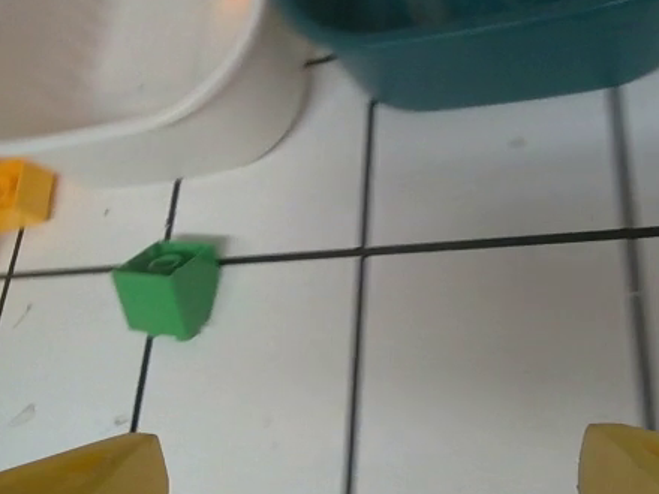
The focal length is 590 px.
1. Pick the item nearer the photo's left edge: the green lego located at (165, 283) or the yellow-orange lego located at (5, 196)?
the yellow-orange lego
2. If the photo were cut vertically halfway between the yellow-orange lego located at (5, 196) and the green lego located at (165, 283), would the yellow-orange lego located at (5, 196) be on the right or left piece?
left
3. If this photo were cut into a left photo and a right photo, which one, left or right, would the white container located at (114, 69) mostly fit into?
left
